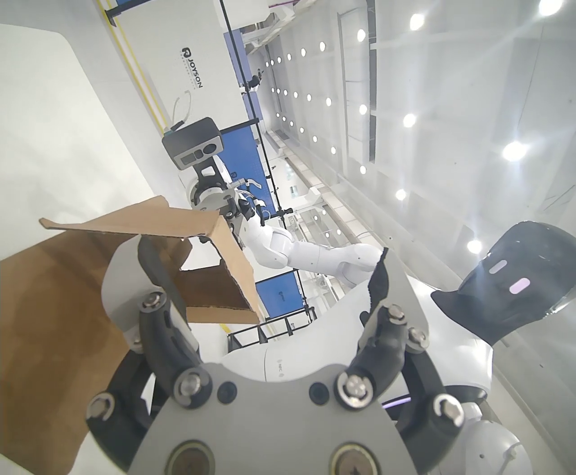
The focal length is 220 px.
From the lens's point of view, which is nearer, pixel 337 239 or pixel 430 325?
pixel 430 325

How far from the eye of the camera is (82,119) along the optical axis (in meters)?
0.416

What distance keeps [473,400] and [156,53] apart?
3.435 metres

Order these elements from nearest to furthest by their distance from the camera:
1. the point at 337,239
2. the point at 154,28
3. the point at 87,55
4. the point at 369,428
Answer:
the point at 369,428 < the point at 87,55 < the point at 154,28 < the point at 337,239

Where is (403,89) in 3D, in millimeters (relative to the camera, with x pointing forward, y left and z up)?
(3890, -2438, 2879)

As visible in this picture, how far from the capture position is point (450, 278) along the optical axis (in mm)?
4299

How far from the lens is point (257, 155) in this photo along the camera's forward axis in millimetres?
3106

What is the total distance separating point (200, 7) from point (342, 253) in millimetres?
2988

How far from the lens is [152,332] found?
0.219ft

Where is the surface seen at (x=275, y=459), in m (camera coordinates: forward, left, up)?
(0.046, 0.000, -0.050)

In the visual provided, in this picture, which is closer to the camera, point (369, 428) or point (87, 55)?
point (369, 428)

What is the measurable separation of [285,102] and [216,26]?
5803 mm

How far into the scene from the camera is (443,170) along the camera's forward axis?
3.890 metres

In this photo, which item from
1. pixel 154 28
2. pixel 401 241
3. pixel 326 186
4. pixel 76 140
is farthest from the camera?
pixel 326 186

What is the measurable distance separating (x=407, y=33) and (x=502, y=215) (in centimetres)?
336.4

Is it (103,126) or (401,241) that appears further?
(401,241)

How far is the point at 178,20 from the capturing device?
208.0 cm

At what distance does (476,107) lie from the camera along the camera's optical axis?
3.025 metres

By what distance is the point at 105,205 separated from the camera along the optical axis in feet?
1.406

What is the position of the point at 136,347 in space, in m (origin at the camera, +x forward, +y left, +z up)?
(0.074, 0.049, -0.038)

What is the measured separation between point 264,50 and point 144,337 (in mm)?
8664

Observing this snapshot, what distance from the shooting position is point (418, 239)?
486.4 cm

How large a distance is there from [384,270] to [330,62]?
263.63 inches
